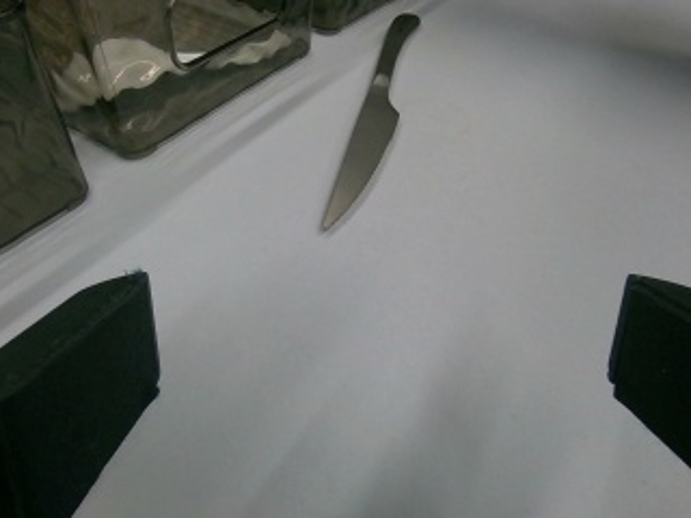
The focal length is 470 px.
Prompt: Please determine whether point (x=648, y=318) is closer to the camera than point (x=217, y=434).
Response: yep

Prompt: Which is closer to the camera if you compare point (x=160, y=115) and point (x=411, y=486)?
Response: point (x=411, y=486)

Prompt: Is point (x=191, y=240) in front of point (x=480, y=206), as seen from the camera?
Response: yep

